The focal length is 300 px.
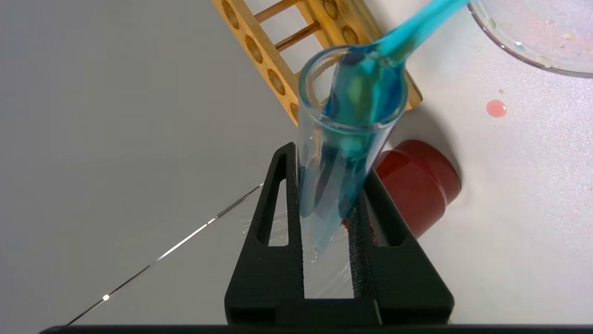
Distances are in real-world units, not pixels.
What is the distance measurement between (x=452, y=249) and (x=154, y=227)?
14.74 inches

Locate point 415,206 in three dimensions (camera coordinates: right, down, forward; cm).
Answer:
(9.9, 3.4, 24.2)

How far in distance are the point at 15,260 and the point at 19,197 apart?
0.250ft

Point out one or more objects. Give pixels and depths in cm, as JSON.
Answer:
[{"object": "dark red cup", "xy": [416, 185], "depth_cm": 24.5}, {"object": "thin teal stream", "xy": [416, 25], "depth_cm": 19.3}, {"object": "pink drop", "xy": [495, 107], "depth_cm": 18.9}]

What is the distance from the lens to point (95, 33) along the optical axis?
0.384 metres

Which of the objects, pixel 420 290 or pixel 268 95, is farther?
pixel 268 95

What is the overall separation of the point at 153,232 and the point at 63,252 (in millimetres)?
106

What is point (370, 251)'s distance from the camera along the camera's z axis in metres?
0.079

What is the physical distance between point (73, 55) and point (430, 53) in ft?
1.363

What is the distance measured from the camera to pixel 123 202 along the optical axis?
1.270ft

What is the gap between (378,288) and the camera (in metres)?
0.069

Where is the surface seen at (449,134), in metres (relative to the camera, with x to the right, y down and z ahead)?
(0.124, -0.024, 0.237)

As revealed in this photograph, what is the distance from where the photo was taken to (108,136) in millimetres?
384

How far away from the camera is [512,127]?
0.188m

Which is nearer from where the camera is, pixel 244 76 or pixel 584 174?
pixel 584 174

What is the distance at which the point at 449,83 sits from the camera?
0.679 feet

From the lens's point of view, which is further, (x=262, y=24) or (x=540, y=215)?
(x=262, y=24)

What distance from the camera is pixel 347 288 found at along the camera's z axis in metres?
0.456
